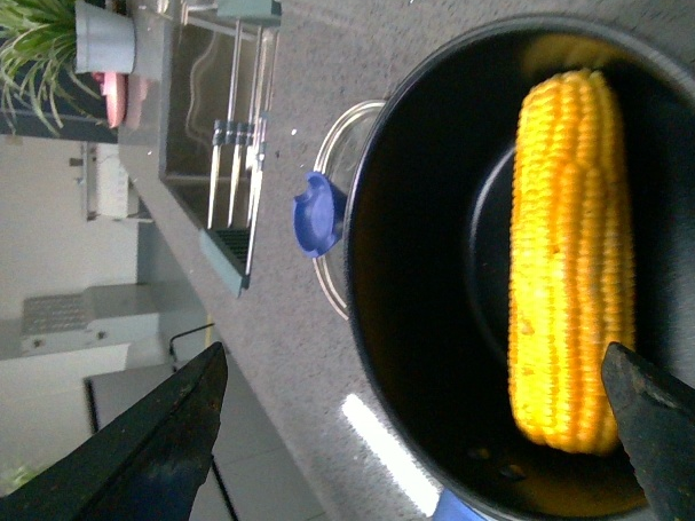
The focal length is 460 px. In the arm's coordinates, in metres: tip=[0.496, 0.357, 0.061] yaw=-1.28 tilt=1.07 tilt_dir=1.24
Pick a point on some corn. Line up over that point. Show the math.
Corn: pixel (570, 286)
Spot straight below the gripper: (683, 315)
Gap right in the picture ≈ -0.021 m
Gap up in the picture ≈ 0.011 m
Picture right, in the arm's axes = (cos(yaw), sin(yaw)) = (cos(-1.28), sin(-1.28)) = (0.287, -0.958)
Picture up, in the arm's axes = (-sin(yaw), cos(yaw)) = (0.958, 0.287)
Move = gap right * picture right + gap up * picture up = -0.021 * (0.287, -0.958) + 0.011 * (0.958, 0.287) = (0.005, 0.023) m
Target = tip + move = (0.496, 0.357) + (0.005, 0.023) = (0.501, 0.380) m
Distance to move = sqrt(0.005^2 + 0.023^2) = 0.024 m
Lined up to begin with (within 0.02 m)? 0.024 >= 0.02, so no
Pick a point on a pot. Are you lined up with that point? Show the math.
Pot: pixel (428, 208)
Spot straight below the gripper: (683, 315)
Gap right in the picture ≈ -0.103 m
Gap up in the picture ≈ 0.047 m
Picture right, in the arm's axes = (cos(yaw), sin(yaw)) = (cos(-1.28), sin(-1.28)) = (0.287, -0.958)
Picture up, in the arm's axes = (-sin(yaw), cos(yaw)) = (0.958, 0.287)
Move = gap right * picture right + gap up * picture up = -0.103 * (0.287, -0.958) + 0.047 * (0.958, 0.287) = (0.015, 0.112) m
Target = tip + move = (0.496, 0.357) + (0.015, 0.112) = (0.511, 0.469) m
Distance to move = sqrt(0.015^2 + 0.112^2) = 0.113 m
Lined up (within 0.02 m)? 0.113 >= 0.02, so no
